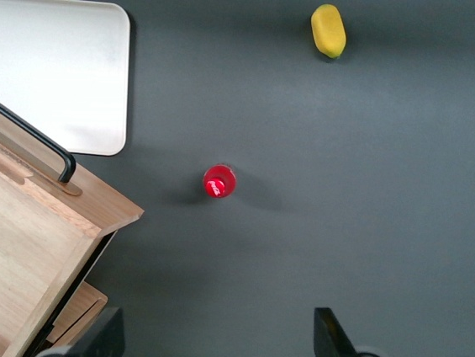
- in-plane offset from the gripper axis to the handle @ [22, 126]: 0.230 m left, 0.111 m up
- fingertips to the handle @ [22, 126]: 0.335 m
